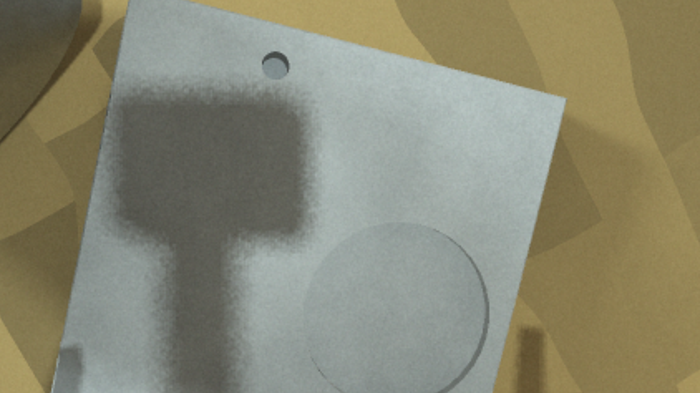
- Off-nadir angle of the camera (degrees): 8°
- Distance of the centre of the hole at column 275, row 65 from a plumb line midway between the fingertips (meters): 0.07 m
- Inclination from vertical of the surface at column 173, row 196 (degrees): 90°
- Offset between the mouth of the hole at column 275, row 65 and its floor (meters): 0.01 m
